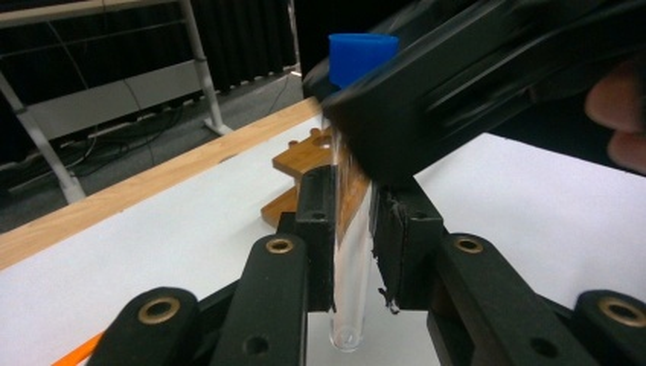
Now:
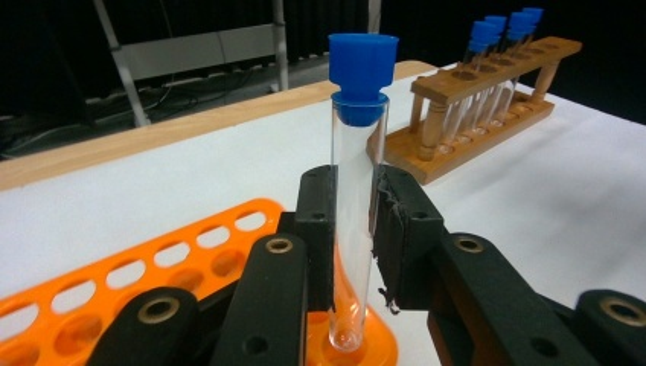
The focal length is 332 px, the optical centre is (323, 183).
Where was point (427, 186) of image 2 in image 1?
hidden
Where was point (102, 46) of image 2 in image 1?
[8, 107]
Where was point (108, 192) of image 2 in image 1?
out of view
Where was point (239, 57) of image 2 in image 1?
[165, 98]
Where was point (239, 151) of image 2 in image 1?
[125, 244]
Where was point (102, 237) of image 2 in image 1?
out of view
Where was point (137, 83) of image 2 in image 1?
[54, 141]
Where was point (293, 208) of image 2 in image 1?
hidden
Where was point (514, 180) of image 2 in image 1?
hidden
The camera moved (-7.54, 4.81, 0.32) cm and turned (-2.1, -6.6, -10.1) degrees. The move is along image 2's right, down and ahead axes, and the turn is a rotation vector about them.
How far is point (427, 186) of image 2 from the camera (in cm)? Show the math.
In image 1: hidden, so can't triangulate
Depth by eye ~ 29.5 cm
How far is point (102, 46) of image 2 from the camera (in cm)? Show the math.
In image 1: (8, 107)
Lens distortion: small
Without the rotation = (8, 107) rotated by (2.1, 6.6, 10.1) degrees = (88, 55)
Shift in x = 88 - 102 = -14 px
Pixels from centre = 88 - 323 = -235 px
Depth = (focal length * move right - pixels from centre * move ahead) / shift = (332 * (-7.54) - (-235) * 0.32) / (-14) = (-2503.28 - (-75.2)) / (-14) = -2428.08 / (-14) = 173.4 cm
